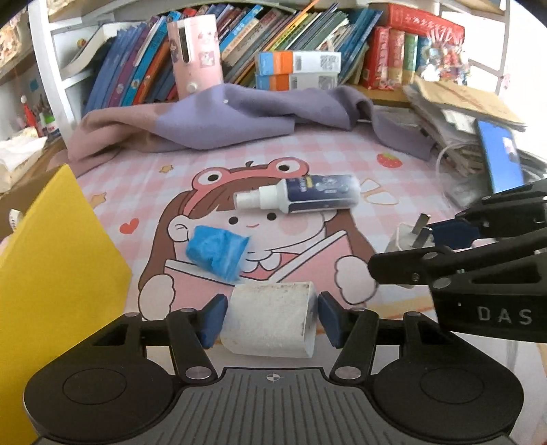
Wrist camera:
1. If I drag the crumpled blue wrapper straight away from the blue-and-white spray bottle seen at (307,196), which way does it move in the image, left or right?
Left.
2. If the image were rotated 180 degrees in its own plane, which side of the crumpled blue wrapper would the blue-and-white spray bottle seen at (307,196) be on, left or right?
Left.
